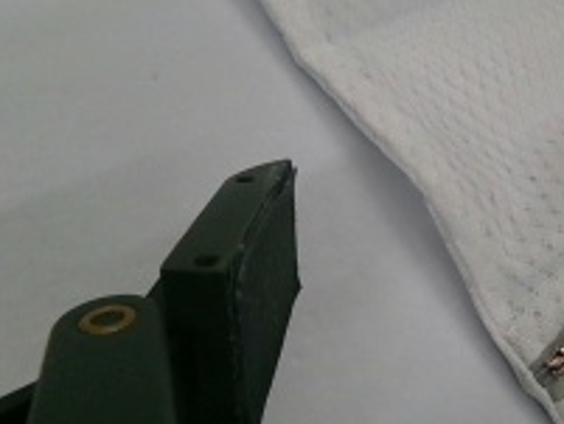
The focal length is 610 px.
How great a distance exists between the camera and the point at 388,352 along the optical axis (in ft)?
0.472

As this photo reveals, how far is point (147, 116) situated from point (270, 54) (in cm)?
3.8

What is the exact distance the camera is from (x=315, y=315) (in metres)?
0.145

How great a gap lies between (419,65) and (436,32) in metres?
0.015

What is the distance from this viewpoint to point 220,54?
0.169 m

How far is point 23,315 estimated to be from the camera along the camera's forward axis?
0.138 m

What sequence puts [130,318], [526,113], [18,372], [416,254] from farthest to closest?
[526,113] > [416,254] > [18,372] > [130,318]

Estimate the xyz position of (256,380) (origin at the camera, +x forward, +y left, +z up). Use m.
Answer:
(0.082, 0.003, -0.022)

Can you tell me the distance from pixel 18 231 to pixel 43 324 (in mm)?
22

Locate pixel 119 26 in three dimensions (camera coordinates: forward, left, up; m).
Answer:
(0.168, 0.042, 0.049)

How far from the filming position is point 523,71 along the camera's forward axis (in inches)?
7.20

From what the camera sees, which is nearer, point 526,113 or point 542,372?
point 542,372

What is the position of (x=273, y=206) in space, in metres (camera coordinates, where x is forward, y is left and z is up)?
(0.091, 0.001, 0.001)

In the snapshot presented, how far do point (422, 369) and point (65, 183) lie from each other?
3.69 inches

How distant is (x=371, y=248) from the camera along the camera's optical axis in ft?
0.503

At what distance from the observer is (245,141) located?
0.525 ft

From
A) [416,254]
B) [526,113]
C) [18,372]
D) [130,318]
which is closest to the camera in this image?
[130,318]

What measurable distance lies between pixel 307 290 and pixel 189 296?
74mm

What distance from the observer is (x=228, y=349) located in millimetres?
76

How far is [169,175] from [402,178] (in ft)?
0.197

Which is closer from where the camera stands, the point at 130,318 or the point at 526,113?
the point at 130,318

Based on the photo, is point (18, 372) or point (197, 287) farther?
point (18, 372)

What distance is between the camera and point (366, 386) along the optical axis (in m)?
0.140
